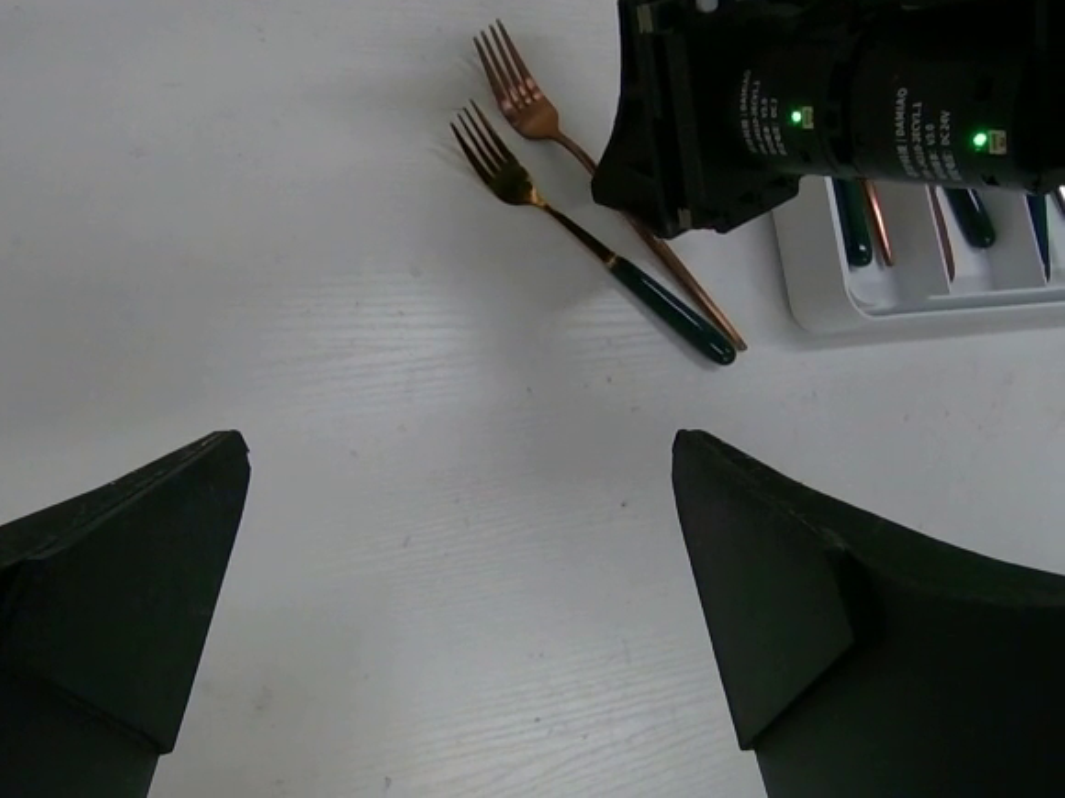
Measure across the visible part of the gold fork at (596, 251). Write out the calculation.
True size ≈ 18.2 cm
Edge pixels: (457, 123), (715, 362)
Apparent size = √((715 - 457)² + (362 - 123)²) = 352 px
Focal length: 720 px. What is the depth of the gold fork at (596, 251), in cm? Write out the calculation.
Distance from the camera = focal length · true size / apparent size = 720 · 18.2 / 352 = 37.2 cm
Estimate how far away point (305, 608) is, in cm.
30.3
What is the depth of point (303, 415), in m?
0.316
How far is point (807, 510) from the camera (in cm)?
9.6
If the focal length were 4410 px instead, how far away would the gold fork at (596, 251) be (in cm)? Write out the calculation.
Distance from the camera = focal length · true size / apparent size = 4410 · 18.2 / 352 = 228.0 cm
